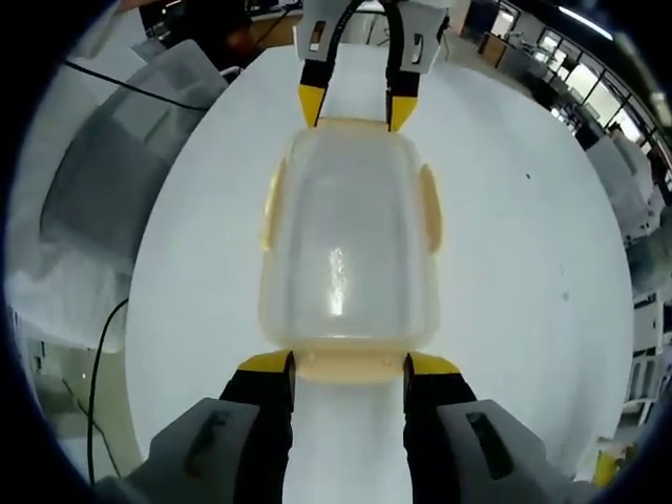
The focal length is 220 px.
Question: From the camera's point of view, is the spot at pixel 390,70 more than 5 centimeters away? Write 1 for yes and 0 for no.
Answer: 1

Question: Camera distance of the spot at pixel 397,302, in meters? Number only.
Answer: 0.183

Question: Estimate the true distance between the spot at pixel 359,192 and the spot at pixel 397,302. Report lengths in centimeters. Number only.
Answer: 11.4

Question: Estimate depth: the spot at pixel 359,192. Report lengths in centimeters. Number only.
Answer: 21.9

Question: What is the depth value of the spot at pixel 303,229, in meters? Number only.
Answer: 0.204

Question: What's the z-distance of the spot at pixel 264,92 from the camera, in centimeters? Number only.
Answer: 31.2

